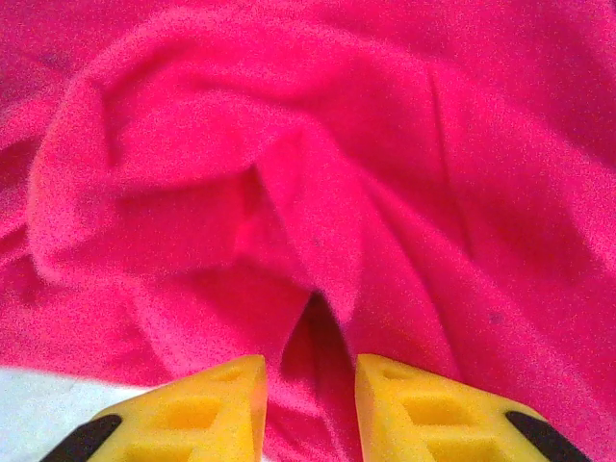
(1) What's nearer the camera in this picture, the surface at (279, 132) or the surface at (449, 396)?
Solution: the surface at (449, 396)
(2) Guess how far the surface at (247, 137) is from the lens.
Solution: around 123 mm
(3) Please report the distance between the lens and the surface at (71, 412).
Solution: around 189 mm
